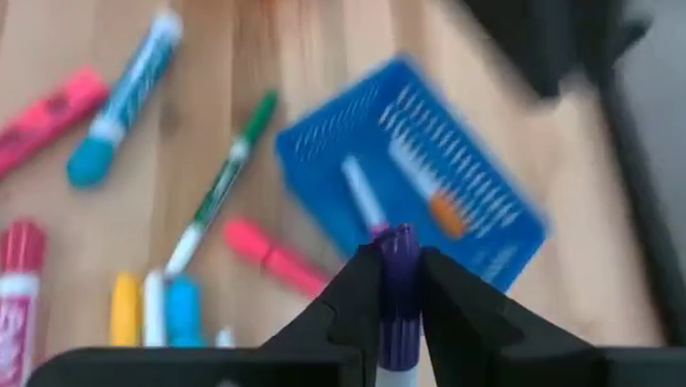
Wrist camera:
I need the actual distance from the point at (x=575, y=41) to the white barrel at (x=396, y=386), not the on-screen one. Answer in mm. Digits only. 122
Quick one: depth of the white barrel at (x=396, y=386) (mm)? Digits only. 99
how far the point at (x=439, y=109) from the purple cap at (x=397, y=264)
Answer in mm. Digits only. 194
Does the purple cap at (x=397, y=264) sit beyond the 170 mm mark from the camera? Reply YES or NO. NO
